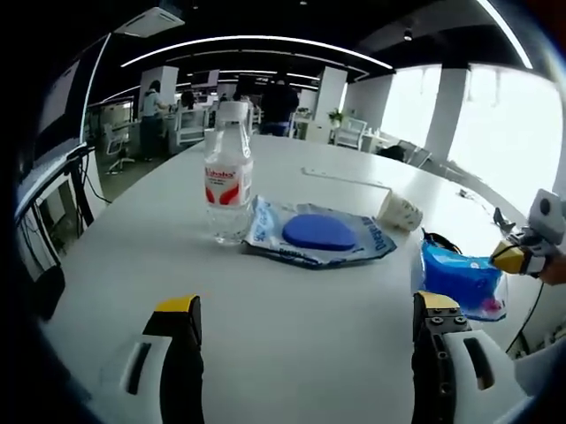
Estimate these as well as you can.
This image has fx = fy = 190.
The estimated distance from point column 191, row 122 to the blue oval insert at pixel column 318, row 235 is 113 inches.
Judging by eye, the blue oval insert at pixel column 318, row 235 is 11 inches from the camera.
As the crow flies, point column 399, row 127 to the white paper cup at pixel column 400, row 210 is 155 inches.
From point column 277, row 321 to point column 265, row 267 it is 3 inches.
Between point column 277, row 321 and point column 265, row 267, the one that lies farther from the camera is point column 265, row 267.
As the crow flies, point column 232, row 244 to point column 407, row 148 is 114 inches.
The scene depth at the white paper cup at pixel column 400, row 210 is 13 inches.
